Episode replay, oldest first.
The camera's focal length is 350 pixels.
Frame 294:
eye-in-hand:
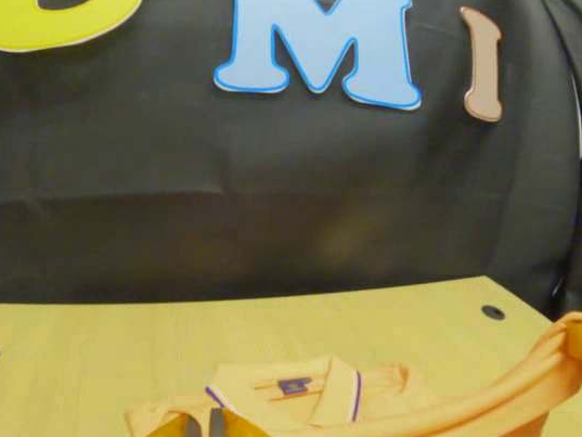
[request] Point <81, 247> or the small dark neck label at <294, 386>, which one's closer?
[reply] small dark neck label at <294, 386>
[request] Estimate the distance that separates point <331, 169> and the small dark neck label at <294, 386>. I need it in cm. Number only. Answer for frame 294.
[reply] 38.7
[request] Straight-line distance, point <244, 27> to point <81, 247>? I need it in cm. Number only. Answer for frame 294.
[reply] 48.2
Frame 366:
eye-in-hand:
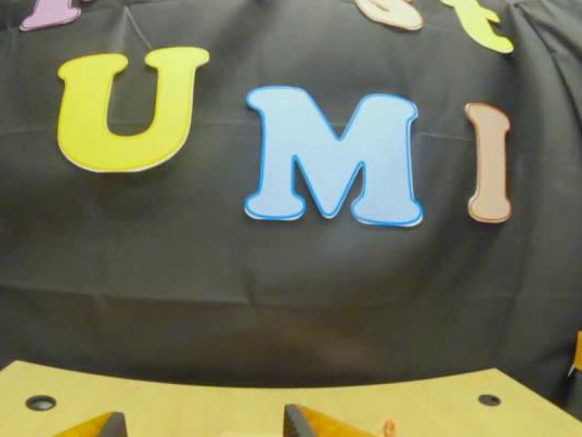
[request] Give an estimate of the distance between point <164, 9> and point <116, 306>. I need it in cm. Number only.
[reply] 81.2
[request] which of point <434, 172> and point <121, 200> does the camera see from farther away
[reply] point <434, 172>
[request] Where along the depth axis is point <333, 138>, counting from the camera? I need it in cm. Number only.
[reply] 70.4
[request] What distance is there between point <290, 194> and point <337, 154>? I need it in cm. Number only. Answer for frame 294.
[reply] 11.4
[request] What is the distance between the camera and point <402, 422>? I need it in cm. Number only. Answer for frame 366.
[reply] 49.3
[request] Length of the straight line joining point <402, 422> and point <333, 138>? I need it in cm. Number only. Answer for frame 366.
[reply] 62.6
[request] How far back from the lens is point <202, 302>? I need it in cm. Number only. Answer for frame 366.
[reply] 63.9
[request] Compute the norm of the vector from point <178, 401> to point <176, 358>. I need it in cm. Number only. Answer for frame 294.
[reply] 8.4
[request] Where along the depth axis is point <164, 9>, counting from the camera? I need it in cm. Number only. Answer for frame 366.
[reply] 68.3
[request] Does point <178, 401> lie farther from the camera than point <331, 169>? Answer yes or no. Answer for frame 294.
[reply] no
